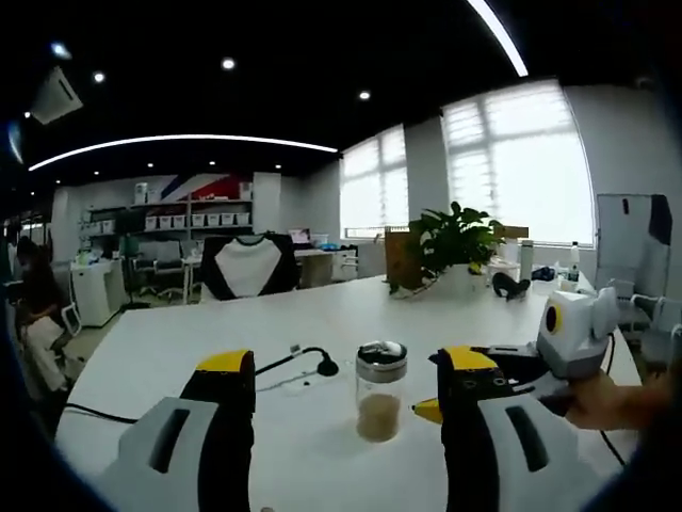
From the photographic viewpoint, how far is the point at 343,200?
14.122ft

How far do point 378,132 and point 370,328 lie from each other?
3532mm

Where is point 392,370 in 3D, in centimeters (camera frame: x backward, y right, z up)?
(-19.2, 4.3, -11.2)

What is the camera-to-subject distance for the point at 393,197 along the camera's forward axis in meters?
3.244

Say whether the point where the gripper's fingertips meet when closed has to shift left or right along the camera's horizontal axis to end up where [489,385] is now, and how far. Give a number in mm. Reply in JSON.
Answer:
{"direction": "right", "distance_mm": 63}

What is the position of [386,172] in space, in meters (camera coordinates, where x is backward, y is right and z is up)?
(-3.322, 0.597, 1.273)

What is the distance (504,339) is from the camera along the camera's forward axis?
1.321 ft

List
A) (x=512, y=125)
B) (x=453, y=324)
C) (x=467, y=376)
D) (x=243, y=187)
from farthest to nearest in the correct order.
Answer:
(x=243, y=187) → (x=512, y=125) → (x=453, y=324) → (x=467, y=376)

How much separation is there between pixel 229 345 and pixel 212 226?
449.8cm

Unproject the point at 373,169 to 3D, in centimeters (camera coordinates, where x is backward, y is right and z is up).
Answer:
(-357.1, 42.5, 141.9)

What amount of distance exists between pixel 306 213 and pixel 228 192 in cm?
200.2

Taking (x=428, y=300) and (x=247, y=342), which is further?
(x=428, y=300)

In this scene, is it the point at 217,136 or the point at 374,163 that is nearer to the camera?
the point at 217,136

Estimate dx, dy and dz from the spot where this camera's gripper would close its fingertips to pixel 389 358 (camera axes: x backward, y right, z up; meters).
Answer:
(-0.074, 0.043, -0.052)

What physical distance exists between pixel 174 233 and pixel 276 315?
4.603m

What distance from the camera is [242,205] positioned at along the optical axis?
14.870ft

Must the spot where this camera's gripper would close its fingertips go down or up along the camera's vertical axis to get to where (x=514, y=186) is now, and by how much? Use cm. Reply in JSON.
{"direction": "up", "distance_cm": 74.5}

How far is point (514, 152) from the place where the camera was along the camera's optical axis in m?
1.691

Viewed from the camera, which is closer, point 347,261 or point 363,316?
point 363,316

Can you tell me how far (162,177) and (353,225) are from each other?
14.733ft

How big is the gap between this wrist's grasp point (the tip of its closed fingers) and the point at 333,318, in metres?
0.535

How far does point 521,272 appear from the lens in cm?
81.5

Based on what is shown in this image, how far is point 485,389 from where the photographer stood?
0.068 m

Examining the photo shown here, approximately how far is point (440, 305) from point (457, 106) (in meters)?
2.701

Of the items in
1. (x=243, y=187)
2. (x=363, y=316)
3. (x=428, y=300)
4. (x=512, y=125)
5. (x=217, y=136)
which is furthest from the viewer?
(x=243, y=187)

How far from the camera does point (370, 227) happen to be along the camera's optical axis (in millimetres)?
3725

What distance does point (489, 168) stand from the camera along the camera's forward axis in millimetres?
1977
